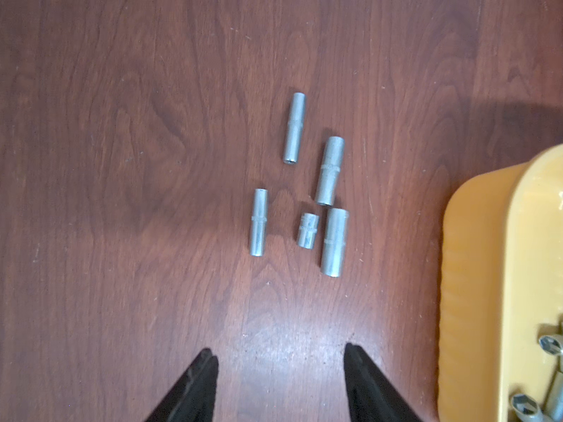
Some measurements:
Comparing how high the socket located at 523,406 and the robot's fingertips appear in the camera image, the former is lower.
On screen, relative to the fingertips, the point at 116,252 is higher.
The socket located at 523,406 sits 26.4 cm from the gripper's fingertips.
